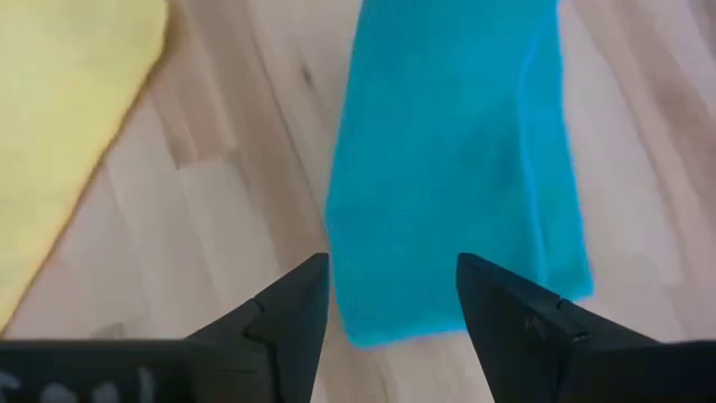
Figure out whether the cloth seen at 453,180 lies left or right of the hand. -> right
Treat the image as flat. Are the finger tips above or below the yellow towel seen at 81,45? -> Below.
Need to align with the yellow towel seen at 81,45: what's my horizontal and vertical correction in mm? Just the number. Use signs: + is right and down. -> (-198, -71)
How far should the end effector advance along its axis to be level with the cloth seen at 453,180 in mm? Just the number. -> 124
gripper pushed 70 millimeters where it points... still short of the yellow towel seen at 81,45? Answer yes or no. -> Yes.
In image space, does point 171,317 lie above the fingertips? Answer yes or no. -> No.
